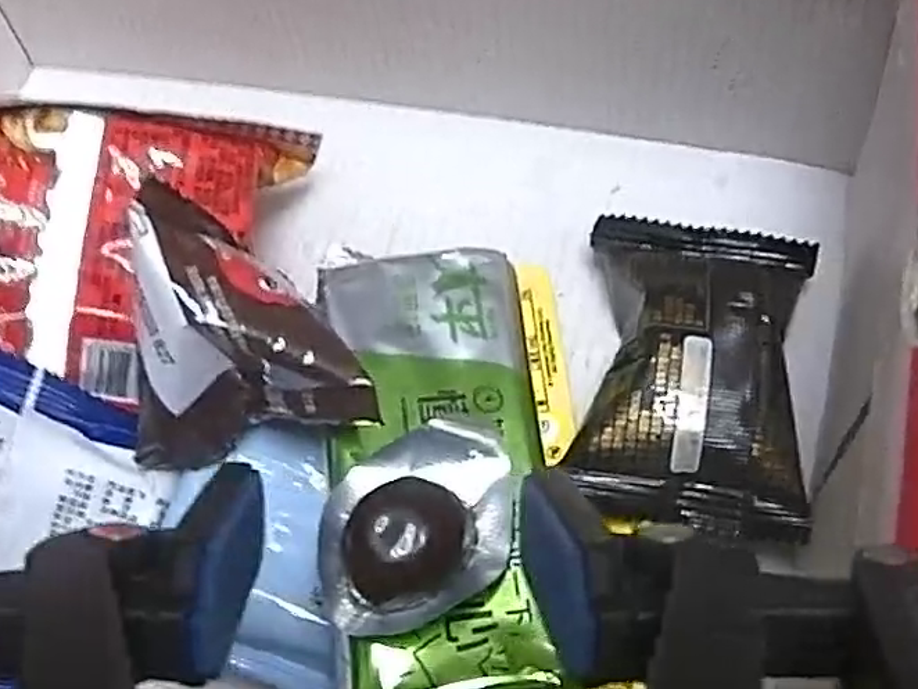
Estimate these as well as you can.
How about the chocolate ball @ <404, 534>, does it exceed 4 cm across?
no

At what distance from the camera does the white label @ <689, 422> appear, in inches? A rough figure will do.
8 in

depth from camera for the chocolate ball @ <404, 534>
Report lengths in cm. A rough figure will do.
19 cm

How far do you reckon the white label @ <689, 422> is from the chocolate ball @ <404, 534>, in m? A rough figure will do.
0.07 m

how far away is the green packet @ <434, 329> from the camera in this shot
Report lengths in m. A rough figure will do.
0.23 m

